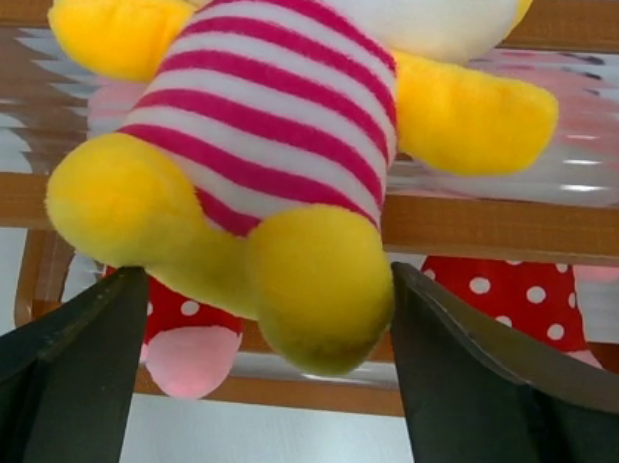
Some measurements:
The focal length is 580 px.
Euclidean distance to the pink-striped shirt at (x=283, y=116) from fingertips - 4 cm
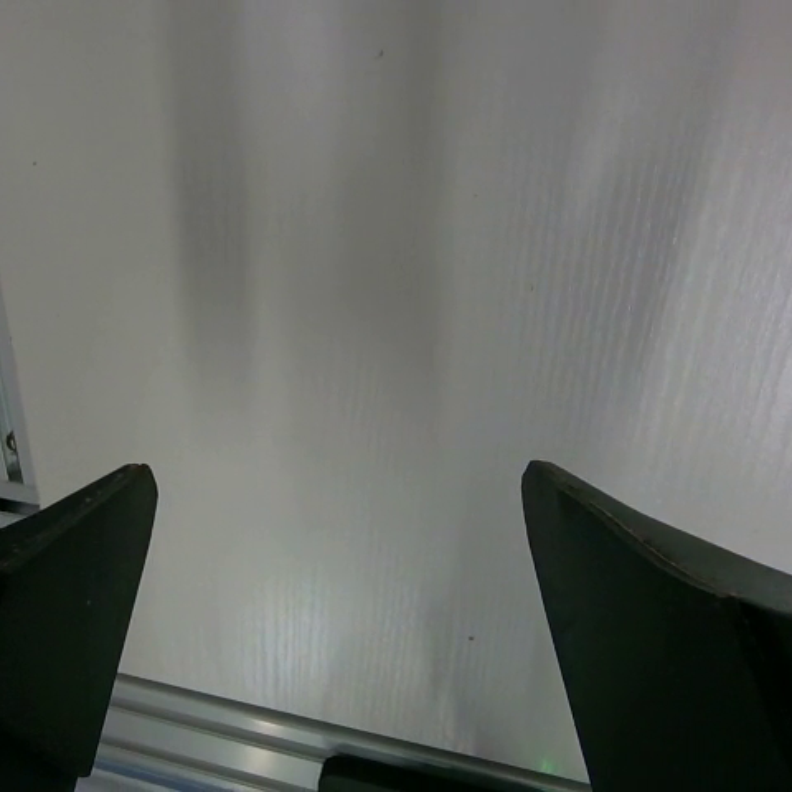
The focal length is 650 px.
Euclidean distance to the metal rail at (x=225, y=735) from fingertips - 21 cm
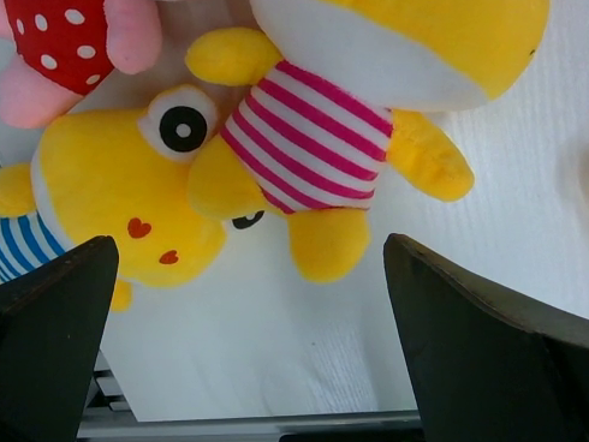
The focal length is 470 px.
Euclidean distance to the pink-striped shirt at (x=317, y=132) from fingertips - 8 cm
